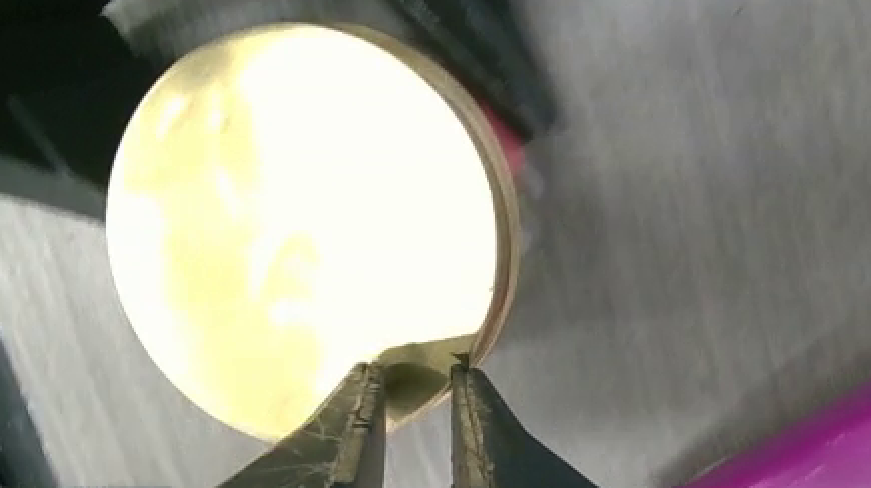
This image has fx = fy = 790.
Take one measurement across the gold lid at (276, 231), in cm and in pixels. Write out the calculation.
Physical size ≈ 8.3 cm
Opposite edges: (111, 256), (513, 197)
Apparent size = sqrt((513 - 111)^2 + (256 - 197)^2) = 406 px
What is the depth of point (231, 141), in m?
0.15
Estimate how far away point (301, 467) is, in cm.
9.3
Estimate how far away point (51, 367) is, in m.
0.25
